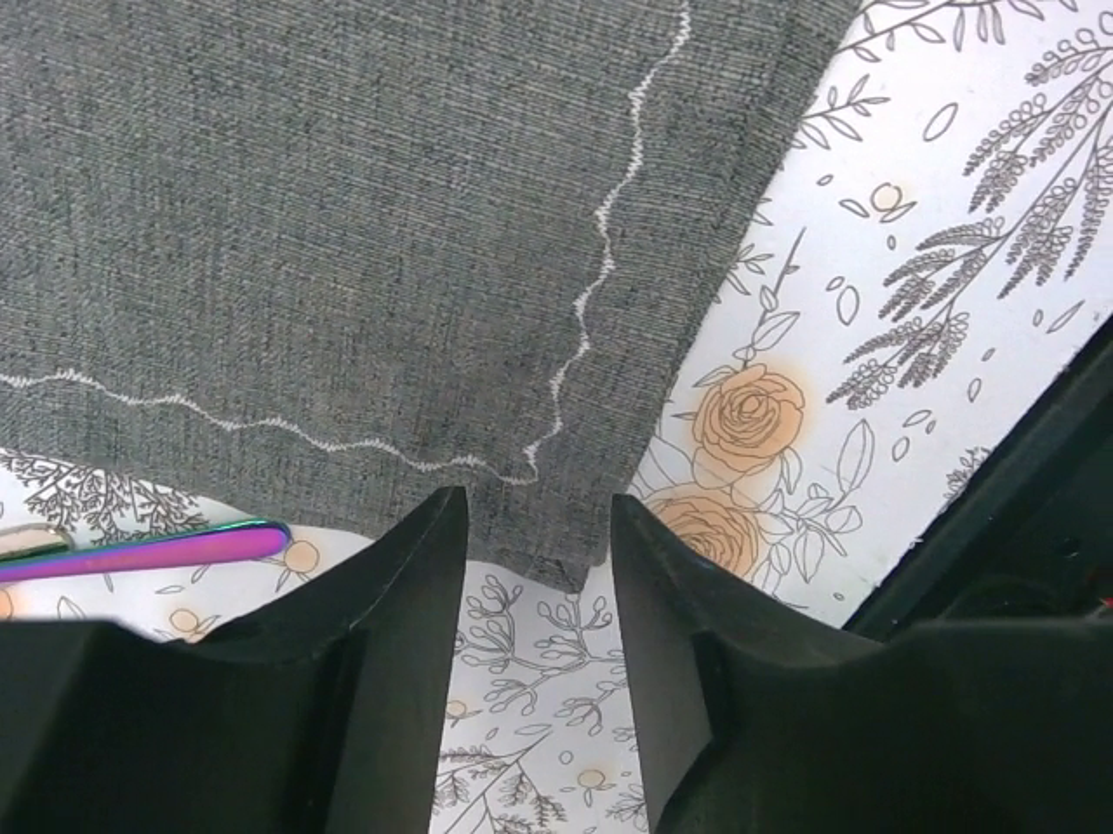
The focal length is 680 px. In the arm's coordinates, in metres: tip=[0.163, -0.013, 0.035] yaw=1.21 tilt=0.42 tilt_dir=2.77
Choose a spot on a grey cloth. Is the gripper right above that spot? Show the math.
Grey cloth: at (303, 247)
Spot straight below the gripper: (537, 456)
Offset right in the image ~ -0.050 m
Offset up in the image ~ 0.052 m
Image right, in the arm's axes = (cos(yaw), sin(yaw)) = (cos(1.21), sin(1.21)) = (0.353, 0.936)
Image up, in the arm's axes = (-sin(yaw), cos(yaw)) = (-0.936, 0.353)
Move = offset right * image right + offset up * image up = -0.050 * (0.353, 0.936) + 0.052 * (-0.936, 0.353) = (-0.066, -0.028) m
New position = tip + move = (0.163, -0.013) + (-0.066, -0.028) = (0.097, -0.041) m
Distance to move = sqrt((-0.066)**2 + (-0.028)**2) = 0.072 m
Lined up (within 0.02 m)? 0.072 >= 0.02, so no
